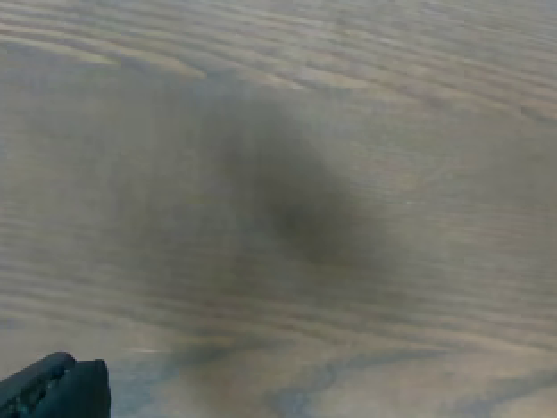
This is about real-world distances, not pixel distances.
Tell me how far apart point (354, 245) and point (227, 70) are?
0.158 metres

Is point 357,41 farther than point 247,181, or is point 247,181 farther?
point 357,41

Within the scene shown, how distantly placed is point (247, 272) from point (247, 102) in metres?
0.124

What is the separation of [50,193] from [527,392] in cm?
31.5

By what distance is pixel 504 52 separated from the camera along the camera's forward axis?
17.85 inches

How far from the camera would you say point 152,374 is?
33.3cm

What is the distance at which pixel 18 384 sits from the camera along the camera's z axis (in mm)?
87

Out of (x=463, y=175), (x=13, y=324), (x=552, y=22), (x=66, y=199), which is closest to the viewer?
(x=13, y=324)

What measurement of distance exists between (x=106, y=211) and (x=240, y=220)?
0.081 metres

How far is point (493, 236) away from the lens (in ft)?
1.258

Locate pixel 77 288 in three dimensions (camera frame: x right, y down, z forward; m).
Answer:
(-0.113, 0.045, 0.350)

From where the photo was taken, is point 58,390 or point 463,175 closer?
point 58,390

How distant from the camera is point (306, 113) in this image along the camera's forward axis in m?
0.412

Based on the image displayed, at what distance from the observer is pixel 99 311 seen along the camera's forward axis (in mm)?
345

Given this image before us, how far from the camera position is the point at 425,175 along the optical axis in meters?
0.399

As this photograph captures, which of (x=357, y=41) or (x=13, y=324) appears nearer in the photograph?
(x=13, y=324)

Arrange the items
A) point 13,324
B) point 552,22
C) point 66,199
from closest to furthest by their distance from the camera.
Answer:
point 13,324 → point 66,199 → point 552,22

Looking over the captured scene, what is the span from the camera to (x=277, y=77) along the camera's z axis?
42.3 cm

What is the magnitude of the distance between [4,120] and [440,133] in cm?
29.3

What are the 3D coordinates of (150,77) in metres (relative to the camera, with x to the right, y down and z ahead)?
(-0.087, -0.092, 0.414)

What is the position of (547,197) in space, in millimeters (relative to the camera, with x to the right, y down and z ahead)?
(195, -8, 400)

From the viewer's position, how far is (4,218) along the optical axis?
364 mm

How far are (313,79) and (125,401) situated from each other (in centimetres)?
24.5
